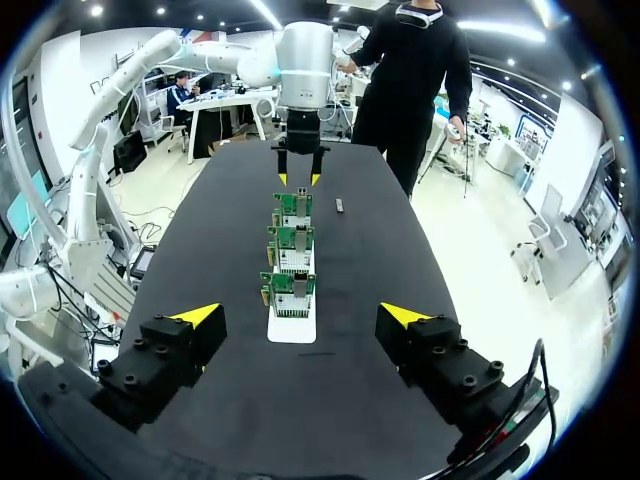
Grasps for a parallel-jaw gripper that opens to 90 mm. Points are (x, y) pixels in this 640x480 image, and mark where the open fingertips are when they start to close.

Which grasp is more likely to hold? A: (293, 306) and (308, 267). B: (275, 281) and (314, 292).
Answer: A

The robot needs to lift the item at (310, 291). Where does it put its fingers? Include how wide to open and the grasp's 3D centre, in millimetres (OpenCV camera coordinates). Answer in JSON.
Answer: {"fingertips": [[296, 269], [311, 304]], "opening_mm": 51, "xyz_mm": [-6, 63, 252]}

